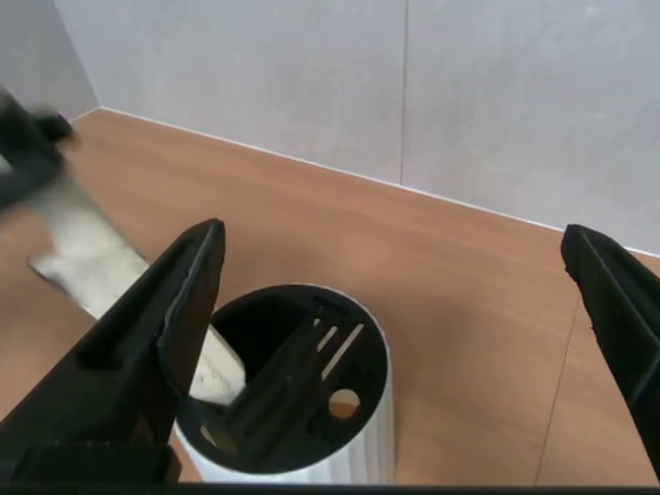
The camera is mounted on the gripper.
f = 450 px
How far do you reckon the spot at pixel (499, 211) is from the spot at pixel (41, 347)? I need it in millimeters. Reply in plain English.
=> The spot at pixel (41, 347) lies at a distance from the spot at pixel (499, 211) of about 683 mm.
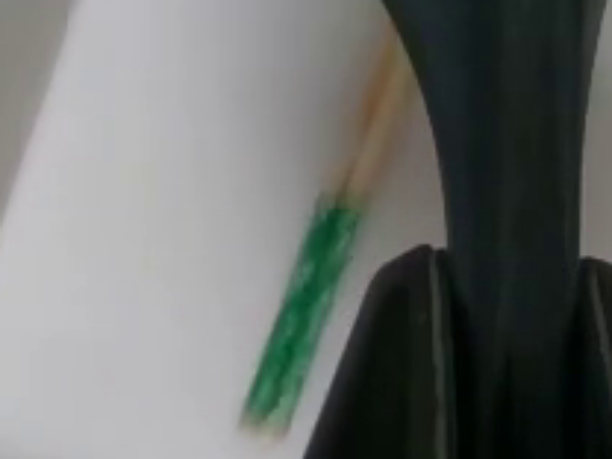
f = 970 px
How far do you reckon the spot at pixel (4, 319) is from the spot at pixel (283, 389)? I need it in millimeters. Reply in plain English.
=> The spot at pixel (283, 389) lies at a distance from the spot at pixel (4, 319) of about 91 mm.
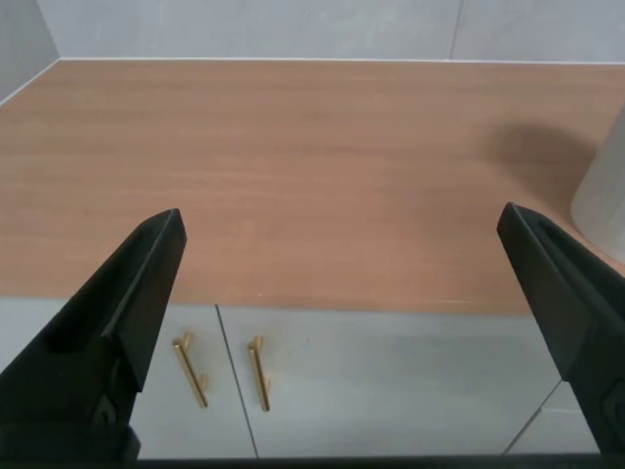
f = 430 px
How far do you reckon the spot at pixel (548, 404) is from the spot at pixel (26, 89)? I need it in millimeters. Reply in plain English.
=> The spot at pixel (26, 89) lies at a distance from the spot at pixel (548, 404) of about 969 mm.
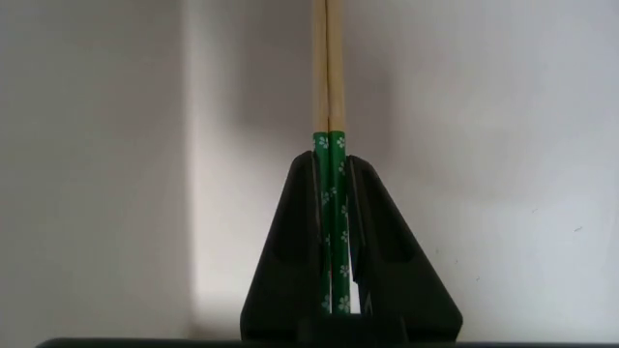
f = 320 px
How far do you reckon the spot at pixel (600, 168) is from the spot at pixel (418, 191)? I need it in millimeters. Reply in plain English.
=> The spot at pixel (418, 191) lies at a distance from the spot at pixel (600, 168) of about 101 mm.
